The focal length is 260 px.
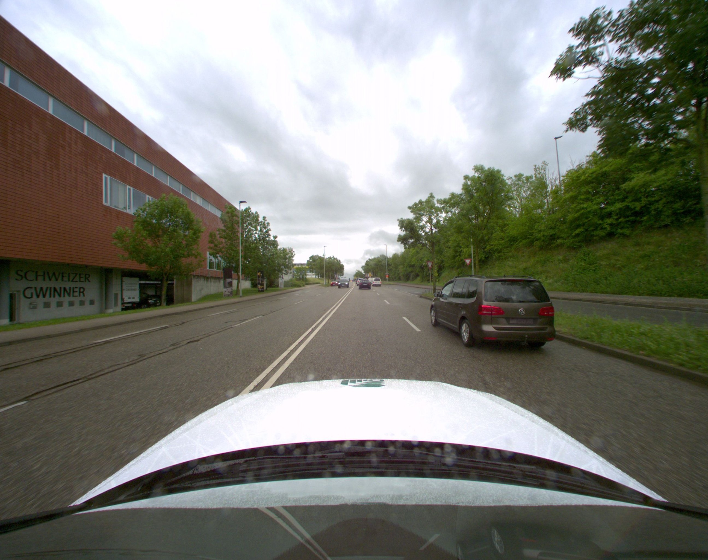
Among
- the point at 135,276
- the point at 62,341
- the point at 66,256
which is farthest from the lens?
the point at 135,276

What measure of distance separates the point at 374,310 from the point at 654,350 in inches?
381

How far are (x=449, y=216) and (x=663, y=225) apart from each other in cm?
1129

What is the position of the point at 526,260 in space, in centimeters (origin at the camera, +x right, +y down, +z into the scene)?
(1507, -160, 2379)

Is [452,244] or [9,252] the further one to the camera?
[452,244]

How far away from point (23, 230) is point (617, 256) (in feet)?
117

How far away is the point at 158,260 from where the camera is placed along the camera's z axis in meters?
19.6

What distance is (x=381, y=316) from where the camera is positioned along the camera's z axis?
11090 millimetres

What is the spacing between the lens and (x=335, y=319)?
1052cm

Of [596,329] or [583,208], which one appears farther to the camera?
[583,208]

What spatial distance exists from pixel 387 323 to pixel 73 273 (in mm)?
26805

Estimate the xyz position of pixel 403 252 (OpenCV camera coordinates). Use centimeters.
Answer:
(1222, -714, 7336)

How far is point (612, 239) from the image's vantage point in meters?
16.7

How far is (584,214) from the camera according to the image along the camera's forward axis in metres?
17.8

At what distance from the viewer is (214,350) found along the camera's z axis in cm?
631

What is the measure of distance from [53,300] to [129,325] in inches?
588

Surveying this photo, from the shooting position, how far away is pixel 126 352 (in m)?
6.53

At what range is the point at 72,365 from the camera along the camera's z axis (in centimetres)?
551

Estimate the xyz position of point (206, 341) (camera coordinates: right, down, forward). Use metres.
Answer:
(-4.23, 1.74, 7.36)

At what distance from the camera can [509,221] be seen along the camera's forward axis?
25.1m

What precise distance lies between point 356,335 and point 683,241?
668 inches

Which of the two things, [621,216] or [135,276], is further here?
[135,276]

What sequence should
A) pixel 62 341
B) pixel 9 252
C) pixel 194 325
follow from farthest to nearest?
pixel 9 252, pixel 194 325, pixel 62 341
